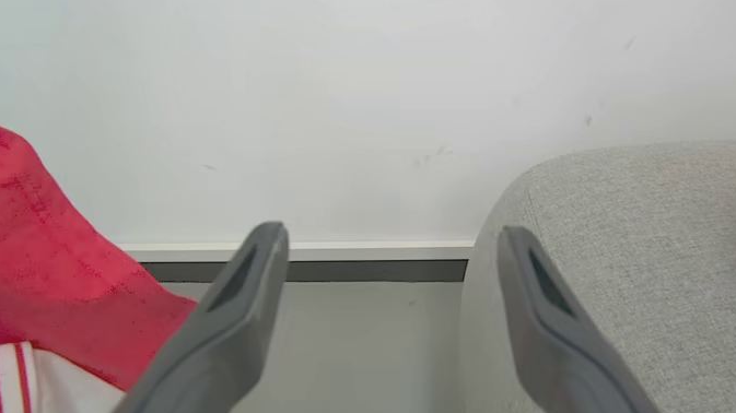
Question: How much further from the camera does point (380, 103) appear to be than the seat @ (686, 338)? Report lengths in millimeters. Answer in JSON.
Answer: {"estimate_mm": 406}

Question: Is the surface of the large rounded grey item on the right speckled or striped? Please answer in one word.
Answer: Speckled

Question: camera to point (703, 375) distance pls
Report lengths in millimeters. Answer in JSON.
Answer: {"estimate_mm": 224}

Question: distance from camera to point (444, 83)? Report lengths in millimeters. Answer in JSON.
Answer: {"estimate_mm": 627}

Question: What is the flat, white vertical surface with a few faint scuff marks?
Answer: A wall

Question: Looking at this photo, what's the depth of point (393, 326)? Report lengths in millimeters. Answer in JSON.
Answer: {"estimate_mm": 728}

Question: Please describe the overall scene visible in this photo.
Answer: Two grey gripper fingers extend into the view from the bottom, in front of a white wall with a dark strip along its base and a grey floor. Red fabric and a white piece with red stripes appear on the left, while a rounded, grey, upholstered piece of furniture occupies the right.

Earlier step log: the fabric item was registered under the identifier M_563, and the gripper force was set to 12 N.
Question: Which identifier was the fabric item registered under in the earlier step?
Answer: M_563

